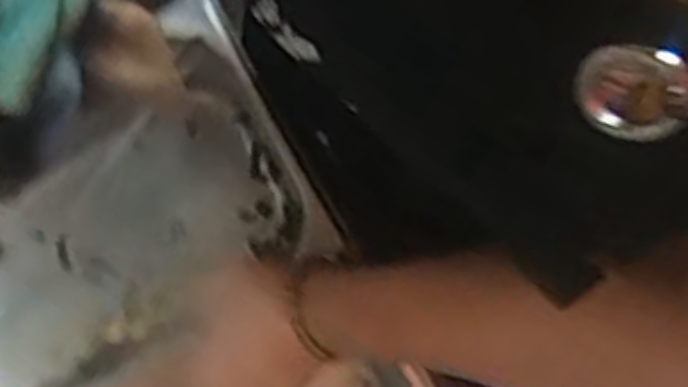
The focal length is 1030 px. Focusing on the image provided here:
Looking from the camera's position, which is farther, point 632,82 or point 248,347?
point 248,347

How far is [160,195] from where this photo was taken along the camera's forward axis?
674 mm

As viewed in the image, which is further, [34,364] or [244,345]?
[34,364]

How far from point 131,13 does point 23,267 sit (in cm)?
28.5

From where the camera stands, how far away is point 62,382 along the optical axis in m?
0.635

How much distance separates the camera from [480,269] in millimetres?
460

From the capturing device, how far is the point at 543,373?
1.438ft

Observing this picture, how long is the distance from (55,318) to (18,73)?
276mm

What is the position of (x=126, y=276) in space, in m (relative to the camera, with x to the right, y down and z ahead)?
(-0.141, 0.054, 0.660)

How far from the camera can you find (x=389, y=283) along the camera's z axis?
0.481 metres

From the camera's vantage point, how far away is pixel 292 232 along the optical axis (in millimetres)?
647

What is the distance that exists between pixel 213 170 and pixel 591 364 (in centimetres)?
32.2

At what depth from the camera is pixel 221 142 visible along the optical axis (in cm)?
67.2

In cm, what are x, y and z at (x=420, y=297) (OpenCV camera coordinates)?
(3.3, 4.7, 46.8)

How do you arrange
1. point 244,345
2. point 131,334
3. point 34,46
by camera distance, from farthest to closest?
point 131,334 → point 244,345 → point 34,46

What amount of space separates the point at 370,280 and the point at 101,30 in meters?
0.171

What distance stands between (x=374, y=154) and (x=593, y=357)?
13.5 centimetres

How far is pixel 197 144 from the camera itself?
0.677m

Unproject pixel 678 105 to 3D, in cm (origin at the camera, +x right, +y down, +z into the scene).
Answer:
(7.5, -2.0, 24.6)

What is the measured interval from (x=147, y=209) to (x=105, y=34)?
8.51 inches

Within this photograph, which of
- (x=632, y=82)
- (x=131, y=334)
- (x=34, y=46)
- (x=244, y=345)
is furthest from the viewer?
(x=131, y=334)

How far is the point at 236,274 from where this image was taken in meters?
0.528

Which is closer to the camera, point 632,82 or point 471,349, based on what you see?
point 632,82
